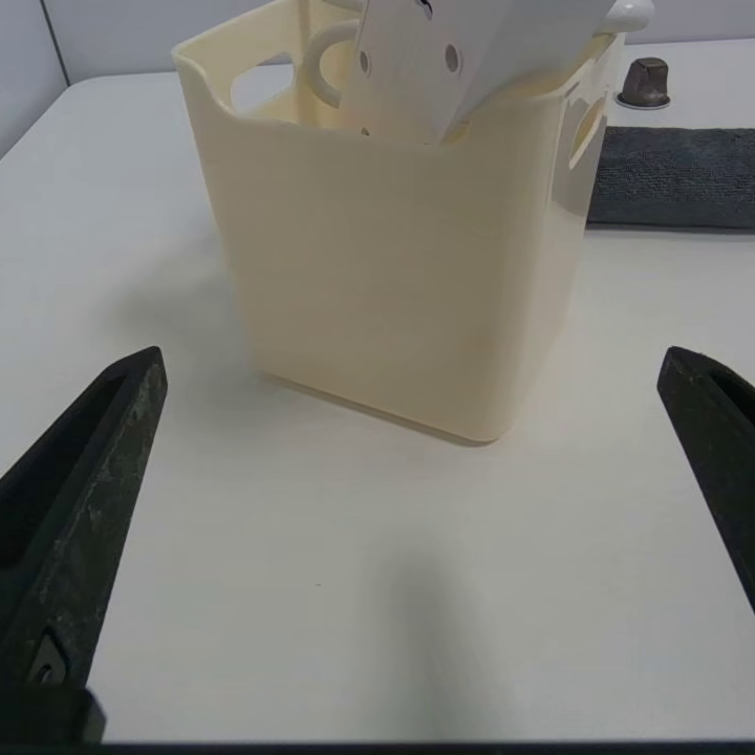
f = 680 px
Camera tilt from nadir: 48 deg
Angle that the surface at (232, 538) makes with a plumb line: 90 deg
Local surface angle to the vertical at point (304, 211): 5 deg
